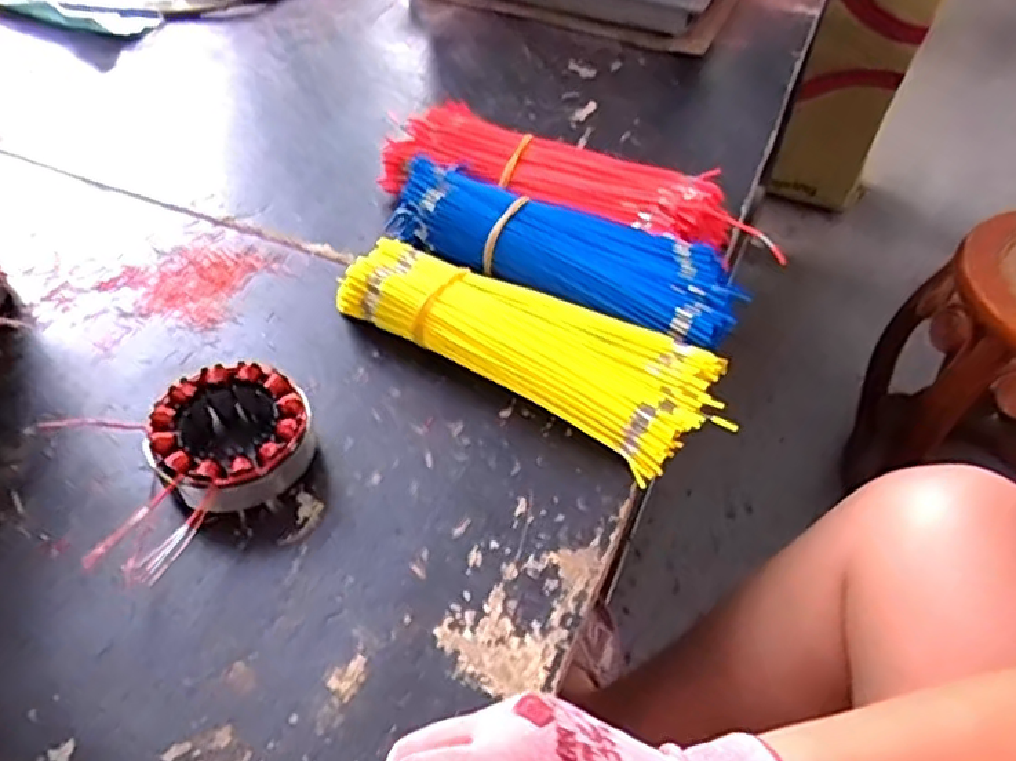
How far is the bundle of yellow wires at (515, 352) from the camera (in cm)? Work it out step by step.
Edges: (389, 237), (725, 429)
Real span: about 24.9 cm
Span in the image = sqrt((725 - 389)^2 + (429 - 237)^2) = 387 px
Focal length: about 820 px
Depth = focal length * real span / span in the image = 820 * 24.9 / 387 = 52.8 cm
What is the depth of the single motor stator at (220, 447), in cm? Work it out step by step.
Edges: (143, 442), (317, 442)
Real span: about 10.0 cm
Span in the image = 317 - 143 = 174 px
Depth = focal length * real span / span in the image = 820 * 10.0 / 174 = 47.1 cm
